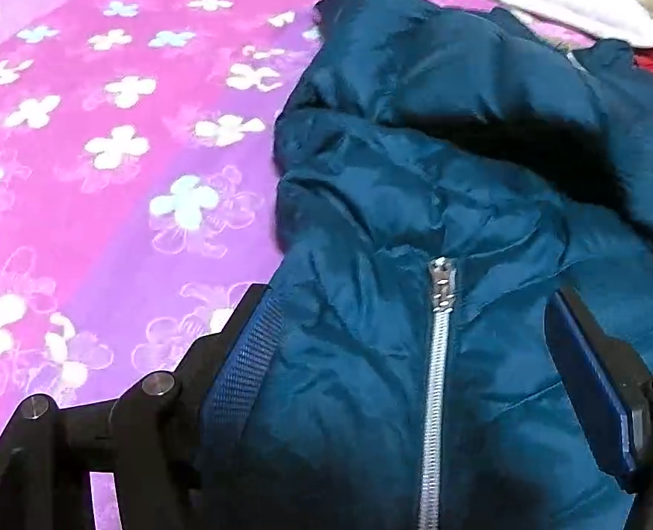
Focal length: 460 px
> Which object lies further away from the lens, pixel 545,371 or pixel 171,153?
pixel 171,153
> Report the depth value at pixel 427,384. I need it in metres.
0.169
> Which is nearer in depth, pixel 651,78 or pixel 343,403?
pixel 343,403
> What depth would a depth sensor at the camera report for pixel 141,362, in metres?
0.177
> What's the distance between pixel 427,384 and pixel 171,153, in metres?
0.189
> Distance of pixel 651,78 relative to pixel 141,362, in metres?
0.574
